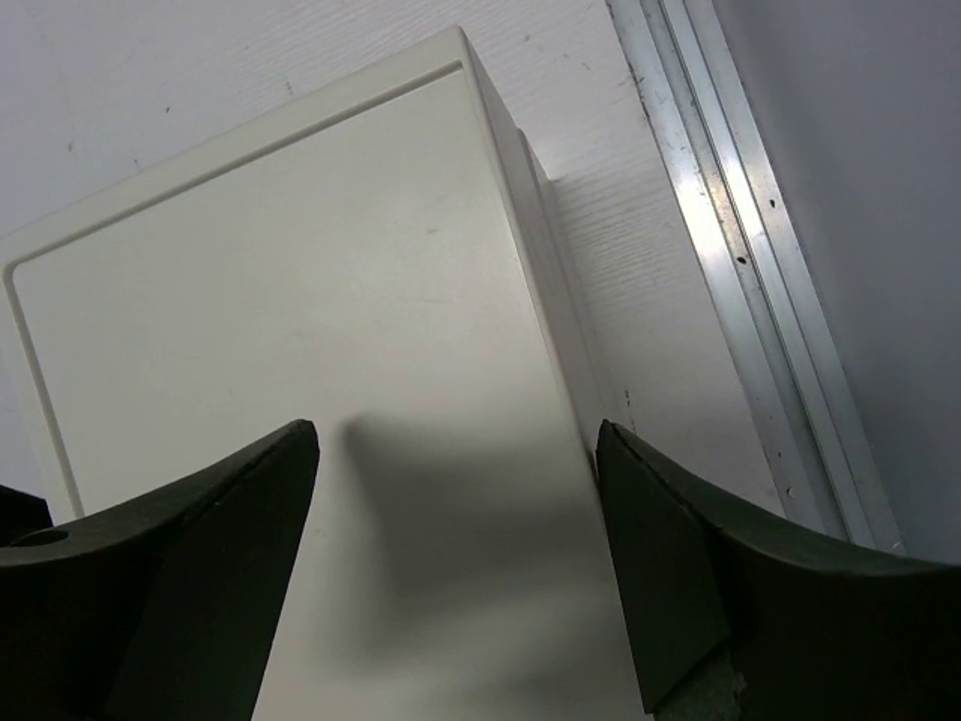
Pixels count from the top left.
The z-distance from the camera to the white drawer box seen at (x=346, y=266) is 15.2 centimetres.
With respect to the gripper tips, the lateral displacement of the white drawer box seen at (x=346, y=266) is 2.9 centimetres to the left.
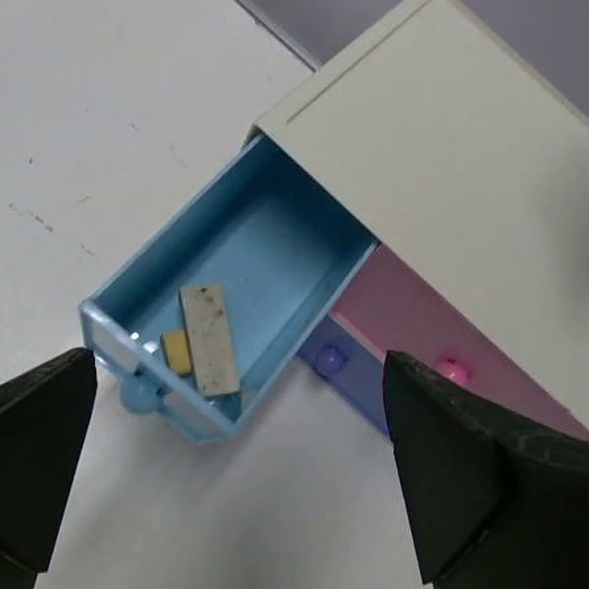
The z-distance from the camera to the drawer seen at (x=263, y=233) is 29.4 centimetres.
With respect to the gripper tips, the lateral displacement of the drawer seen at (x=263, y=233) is 0.9 centimetres to the right.
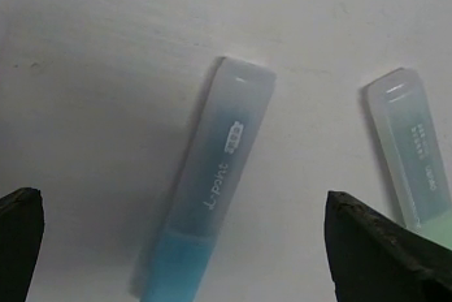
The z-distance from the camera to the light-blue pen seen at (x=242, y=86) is 19.9 centimetres.
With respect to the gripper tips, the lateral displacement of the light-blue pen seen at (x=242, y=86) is 2.2 centimetres to the right.
